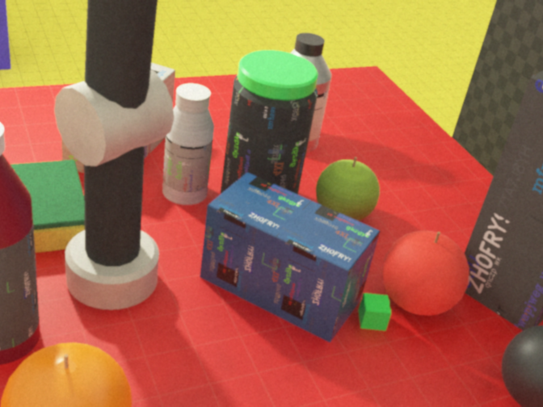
I want to know how far the block at (374,312) is from the camera.
[1] 116.1 cm
[2] 59.6 cm
Answer: 2
I want to know how far the jar at (270,119) is from the camera.
[1] 8.3 cm
[2] 16.3 cm
[3] 32.2 cm
[4] 63.5 cm
Answer: 4
I want to know how far point (86,93) is from the camera.
[1] 75.7 cm
[2] 184.9 cm
[3] 118.3 cm
[4] 48.5 cm
Answer: 4
I want to know how far point (8,325) is from the camera.
[1] 51.2 cm
[2] 85.6 cm
Answer: 1
I want to know how far point (532,300) is from the camera.
[1] 514.2 cm
[2] 61.3 cm
[3] 253.1 cm
[4] 124.6 cm
Answer: 2
I want to know how far point (140,182) is from the camera.
[1] 94.4 cm
[2] 54.6 cm
Answer: 2
